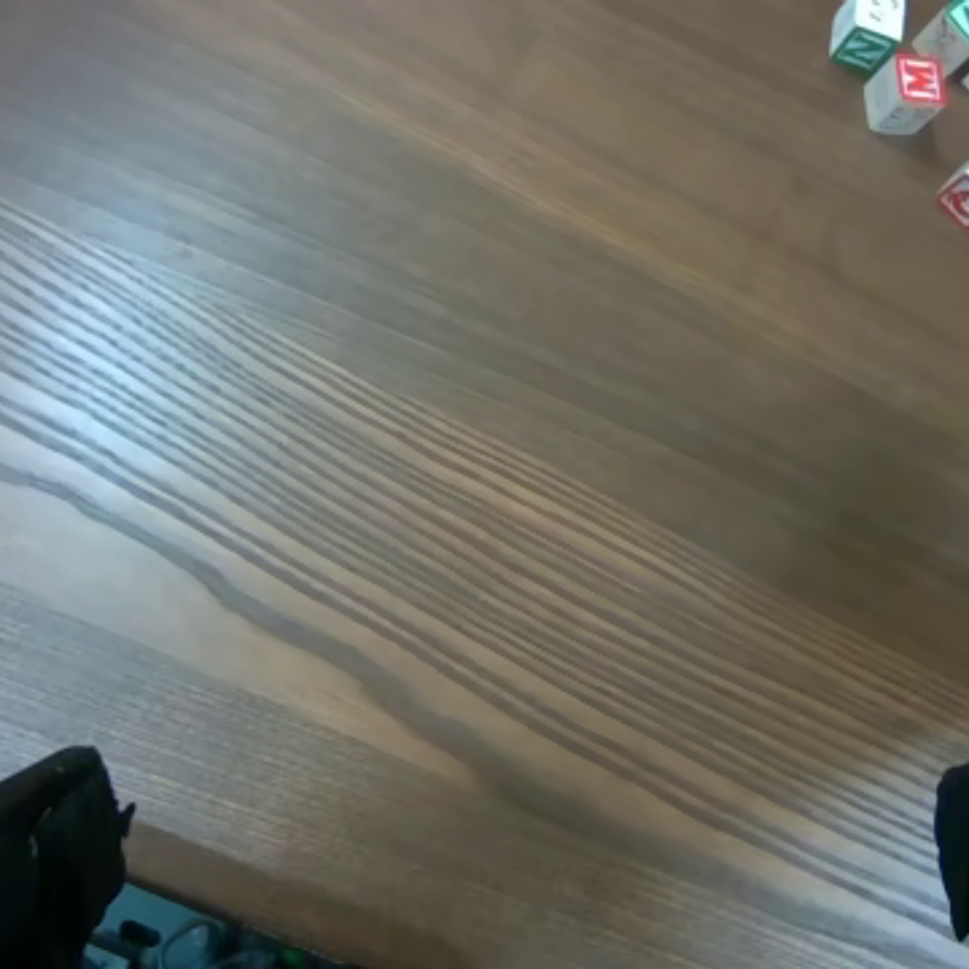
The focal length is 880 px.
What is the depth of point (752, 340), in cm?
46.3
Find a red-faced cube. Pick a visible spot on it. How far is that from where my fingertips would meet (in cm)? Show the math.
Where the fingertips would meet: at (536, 795), depth ≈ 9.5 cm
Red-faced cube: at (908, 82), depth ≈ 48.3 cm
Ahead = object depth − fingertip depth = 48.3 − 9.5 = 38.8 cm
Right of the fingertips ≈ 20.3 cm
Down from the fingertips ≈ -25.9 cm
Straight-line distance = √(ahead² + right² + down²) = √(38.8² + 20.3² + (-25.9)²) = 50.9 cm
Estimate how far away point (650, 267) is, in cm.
45.9
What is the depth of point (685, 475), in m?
0.441
